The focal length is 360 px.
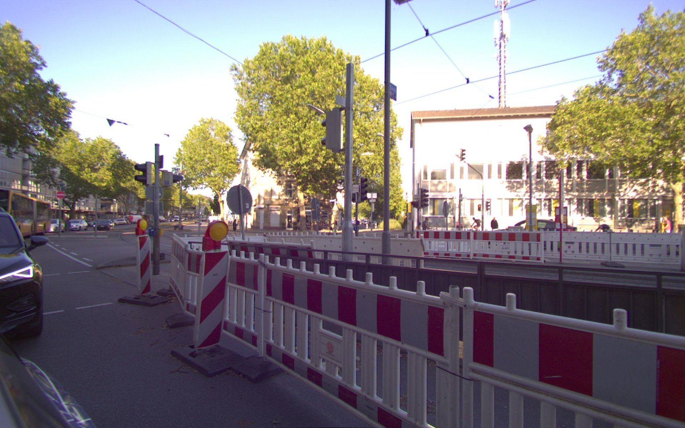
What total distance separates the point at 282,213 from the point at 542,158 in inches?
1348

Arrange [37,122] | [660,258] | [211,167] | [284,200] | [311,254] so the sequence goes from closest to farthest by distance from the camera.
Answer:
[311,254] → [660,258] → [37,122] → [284,200] → [211,167]

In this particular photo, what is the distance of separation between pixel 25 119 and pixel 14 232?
3907 centimetres

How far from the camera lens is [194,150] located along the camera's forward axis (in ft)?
199

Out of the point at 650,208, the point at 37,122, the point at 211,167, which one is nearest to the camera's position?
the point at 650,208

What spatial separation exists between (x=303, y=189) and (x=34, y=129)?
89.5 feet

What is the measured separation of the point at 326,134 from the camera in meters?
5.10

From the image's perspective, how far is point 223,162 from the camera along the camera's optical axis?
2266 inches

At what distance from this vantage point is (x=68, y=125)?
35007 mm

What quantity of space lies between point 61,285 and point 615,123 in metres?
30.8

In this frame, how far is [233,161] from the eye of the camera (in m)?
58.1

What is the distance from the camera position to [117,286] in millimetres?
7830

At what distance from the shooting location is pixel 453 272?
10520mm

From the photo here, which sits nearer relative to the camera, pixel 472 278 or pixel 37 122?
pixel 472 278

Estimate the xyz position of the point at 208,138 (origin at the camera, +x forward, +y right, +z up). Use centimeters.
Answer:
(6119, -2206, 1246)

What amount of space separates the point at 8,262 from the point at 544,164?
40708 mm

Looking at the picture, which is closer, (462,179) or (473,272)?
(473,272)

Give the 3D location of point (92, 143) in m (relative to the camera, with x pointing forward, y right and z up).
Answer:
(68.48, -47.03, 12.94)

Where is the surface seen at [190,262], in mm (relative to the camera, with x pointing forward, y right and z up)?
(4920, -2028, -668)

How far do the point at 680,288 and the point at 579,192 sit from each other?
105ft

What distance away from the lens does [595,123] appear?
85.5ft

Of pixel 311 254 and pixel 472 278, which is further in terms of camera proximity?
pixel 472 278

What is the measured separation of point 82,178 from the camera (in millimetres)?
61435
